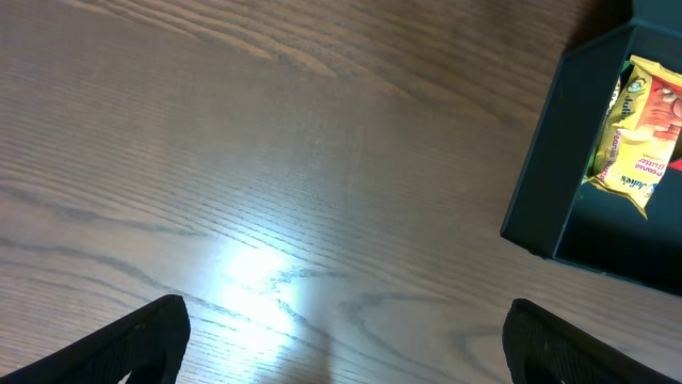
gap fingertips the yellow packet (m): 0.30
